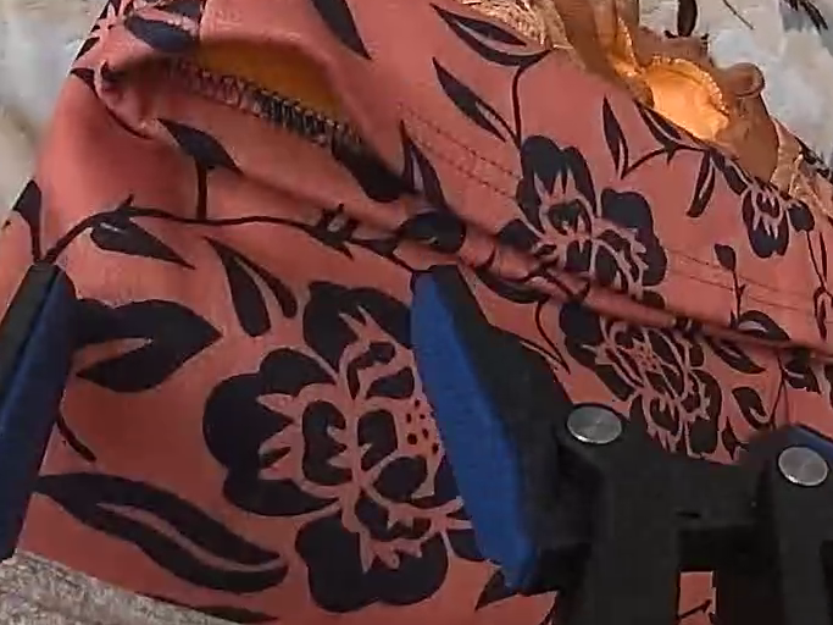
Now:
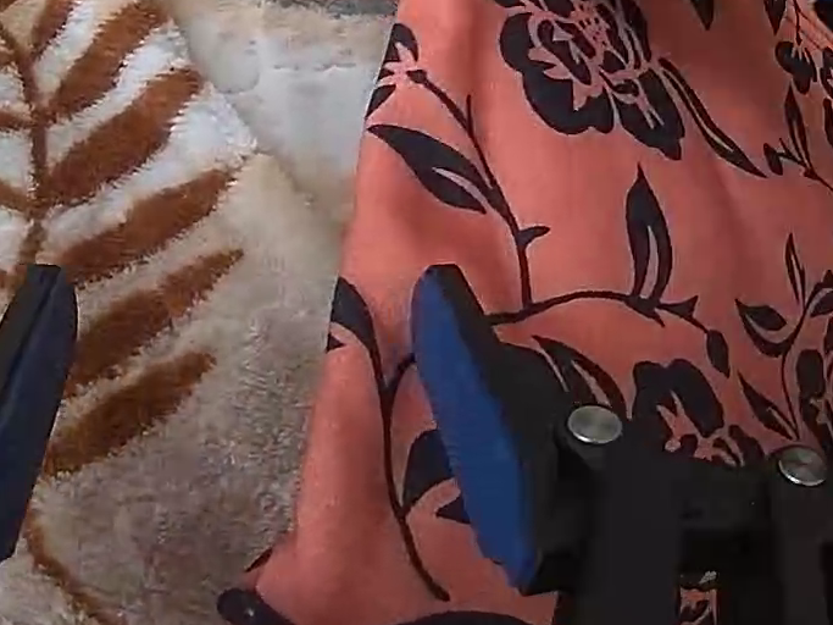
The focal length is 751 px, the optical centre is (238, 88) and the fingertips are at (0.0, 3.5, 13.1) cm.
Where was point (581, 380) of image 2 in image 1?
[254, 286]
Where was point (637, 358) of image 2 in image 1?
[314, 276]
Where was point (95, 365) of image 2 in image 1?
out of view
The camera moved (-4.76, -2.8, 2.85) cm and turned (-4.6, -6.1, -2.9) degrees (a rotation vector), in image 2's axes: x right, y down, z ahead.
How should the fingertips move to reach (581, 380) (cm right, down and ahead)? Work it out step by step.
In image 1: (254, 286)
Lens distortion: too large to triangulate
Estimated depth ≈ 12.6 cm
Right of the camera ≈ 6.6 cm
Down from the camera ≈ 5.6 cm
From the fingertips = (right, down, depth) - fingertips = (6.6, 5.6, 12.6) - (0.0, 3.5, 13.1) = (6.6, 2.1, -0.5) cm
Between the fingers? no
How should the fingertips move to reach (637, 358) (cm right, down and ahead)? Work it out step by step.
In image 1: (314, 276)
Lens distortion: too large to triangulate
Estimated depth ≈ 13.3 cm
Right of the camera ≈ 8.3 cm
Down from the camera ≈ 5.6 cm
From the fingertips = (right, down, depth) - fingertips = (8.3, 5.6, 13.3) - (0.0, 3.5, 13.1) = (8.3, 2.1, 0.2) cm
Between the fingers? no
